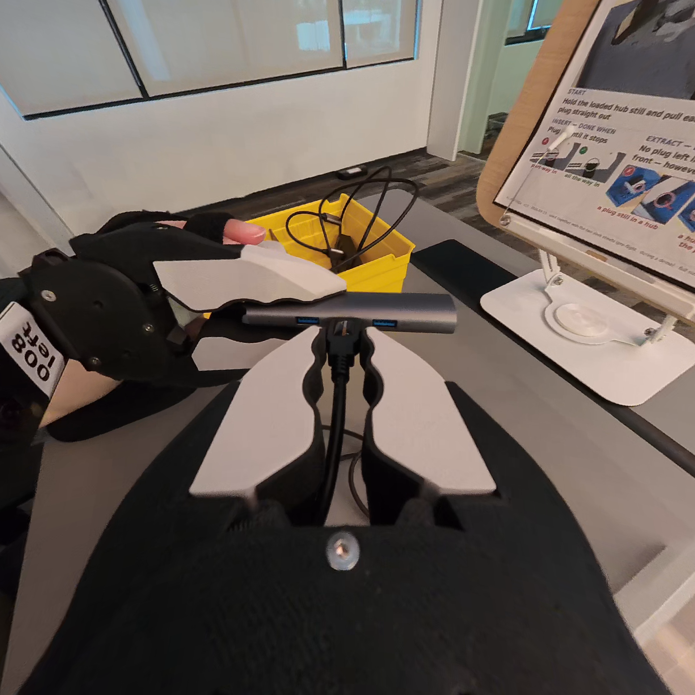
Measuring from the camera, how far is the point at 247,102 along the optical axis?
221.1 cm

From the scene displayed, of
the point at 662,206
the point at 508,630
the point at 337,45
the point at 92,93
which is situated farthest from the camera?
the point at 337,45

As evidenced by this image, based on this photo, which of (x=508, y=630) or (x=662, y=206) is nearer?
(x=508, y=630)

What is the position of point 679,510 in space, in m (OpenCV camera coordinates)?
(0.293, 0.143, 0.257)

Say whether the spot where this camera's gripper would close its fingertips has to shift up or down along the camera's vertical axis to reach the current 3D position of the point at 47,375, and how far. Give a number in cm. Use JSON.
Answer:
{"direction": "down", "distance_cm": 2.0}

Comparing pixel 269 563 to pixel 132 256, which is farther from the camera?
pixel 132 256

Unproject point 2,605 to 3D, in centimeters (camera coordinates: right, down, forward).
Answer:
(-37.6, 28.1, 31.8)

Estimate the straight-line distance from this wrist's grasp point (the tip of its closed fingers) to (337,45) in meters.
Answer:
3.219

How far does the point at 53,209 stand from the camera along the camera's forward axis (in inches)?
80.44

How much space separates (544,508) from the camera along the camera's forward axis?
2.38 inches

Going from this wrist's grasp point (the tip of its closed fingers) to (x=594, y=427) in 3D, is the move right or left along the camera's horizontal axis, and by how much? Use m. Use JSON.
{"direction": "right", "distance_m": 0.266}

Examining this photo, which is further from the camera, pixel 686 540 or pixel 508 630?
pixel 686 540

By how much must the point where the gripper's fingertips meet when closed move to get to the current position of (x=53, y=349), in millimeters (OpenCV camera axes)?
(-149, 7, 3)

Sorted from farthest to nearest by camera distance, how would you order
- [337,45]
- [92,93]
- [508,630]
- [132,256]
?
[337,45] → [92,93] → [132,256] → [508,630]

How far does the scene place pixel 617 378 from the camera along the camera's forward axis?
0.343 metres

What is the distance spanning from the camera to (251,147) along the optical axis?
239.1 centimetres

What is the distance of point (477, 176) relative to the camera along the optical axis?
105.00 inches

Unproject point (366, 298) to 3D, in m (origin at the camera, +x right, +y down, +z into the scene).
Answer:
(0.010, -0.026, 0.157)

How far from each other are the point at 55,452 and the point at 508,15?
382.6 cm

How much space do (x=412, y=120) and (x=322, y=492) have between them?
368.2 centimetres

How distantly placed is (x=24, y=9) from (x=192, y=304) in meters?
2.827

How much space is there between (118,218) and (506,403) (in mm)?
384

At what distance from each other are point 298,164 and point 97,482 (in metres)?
2.951

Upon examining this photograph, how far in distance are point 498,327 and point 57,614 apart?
1.803ft

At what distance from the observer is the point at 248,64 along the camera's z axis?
2.126m

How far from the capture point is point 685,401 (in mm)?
323

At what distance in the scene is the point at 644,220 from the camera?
250mm
